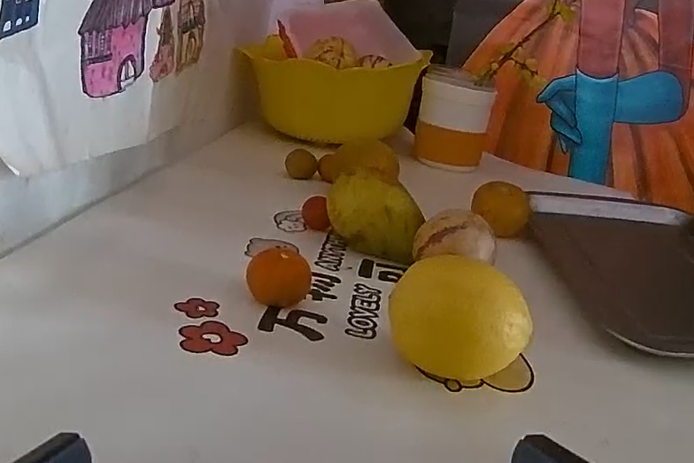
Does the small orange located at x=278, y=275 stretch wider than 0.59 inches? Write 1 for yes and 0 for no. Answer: 1
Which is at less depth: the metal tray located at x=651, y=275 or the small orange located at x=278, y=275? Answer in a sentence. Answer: Weighing the metal tray located at x=651, y=275 against the small orange located at x=278, y=275 for camera distance, the nearer is the small orange.
